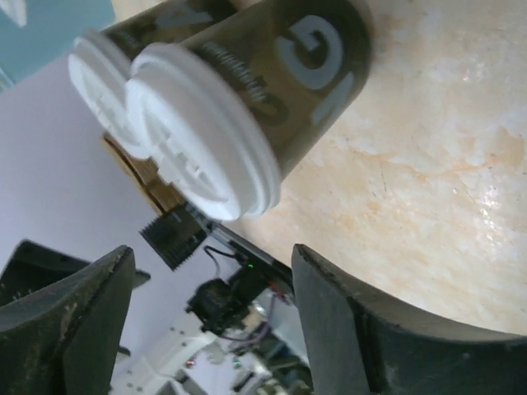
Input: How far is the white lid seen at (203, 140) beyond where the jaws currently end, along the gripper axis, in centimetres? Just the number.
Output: 1.7
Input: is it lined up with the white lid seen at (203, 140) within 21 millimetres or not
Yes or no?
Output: No.
